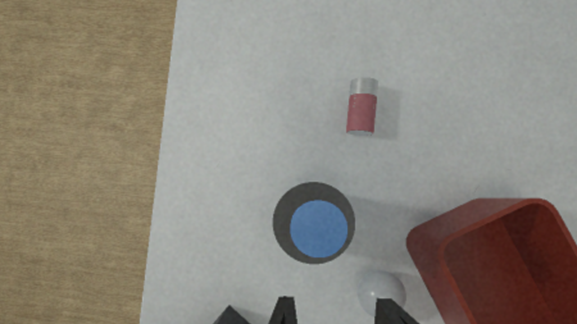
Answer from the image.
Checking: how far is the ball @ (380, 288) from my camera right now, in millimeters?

about 304 mm

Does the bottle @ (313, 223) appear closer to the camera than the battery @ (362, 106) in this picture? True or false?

true

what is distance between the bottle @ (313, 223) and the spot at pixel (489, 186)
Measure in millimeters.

about 243 mm

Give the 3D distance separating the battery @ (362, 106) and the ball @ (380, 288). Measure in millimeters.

about 163 mm

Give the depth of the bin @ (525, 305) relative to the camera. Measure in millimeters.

about 337 mm

